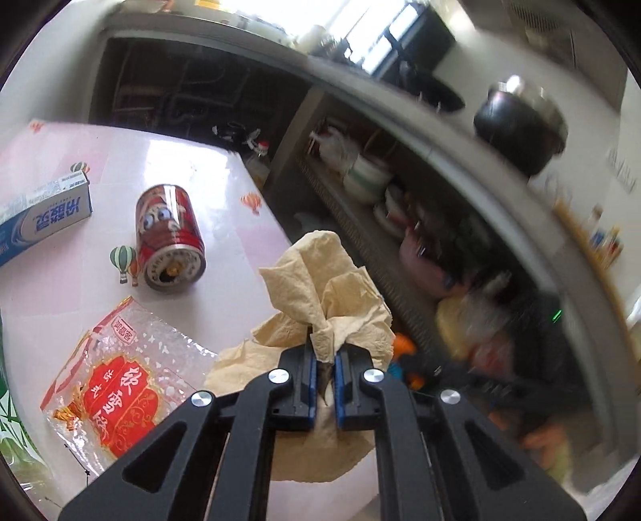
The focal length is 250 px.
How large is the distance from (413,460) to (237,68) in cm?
134.1

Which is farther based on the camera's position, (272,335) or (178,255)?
(178,255)

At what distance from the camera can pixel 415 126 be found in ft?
1.505

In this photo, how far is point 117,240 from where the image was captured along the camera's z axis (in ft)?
0.613

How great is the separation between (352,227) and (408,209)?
178 mm

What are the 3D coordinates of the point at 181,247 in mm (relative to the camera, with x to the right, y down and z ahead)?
(-103, -17, 162)

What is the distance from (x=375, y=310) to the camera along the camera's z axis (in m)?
0.119

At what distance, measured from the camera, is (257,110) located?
1061 millimetres

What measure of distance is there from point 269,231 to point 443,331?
492mm

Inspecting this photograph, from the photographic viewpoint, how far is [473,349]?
50.6 cm

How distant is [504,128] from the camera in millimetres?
406

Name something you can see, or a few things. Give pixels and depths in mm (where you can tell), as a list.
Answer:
- crumpled tan paper sheet (321,288)
- red can (168,236): 159 mm
- green bottle (12,433)
- pink table (224,192): 328 mm

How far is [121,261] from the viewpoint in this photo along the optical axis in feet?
0.583

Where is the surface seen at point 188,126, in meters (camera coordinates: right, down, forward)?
(-0.685, -0.742, 0.990)

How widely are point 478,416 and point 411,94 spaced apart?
0.896 meters

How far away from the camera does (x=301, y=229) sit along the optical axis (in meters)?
1.165

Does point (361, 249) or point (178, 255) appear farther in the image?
point (361, 249)

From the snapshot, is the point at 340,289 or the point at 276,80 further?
the point at 276,80
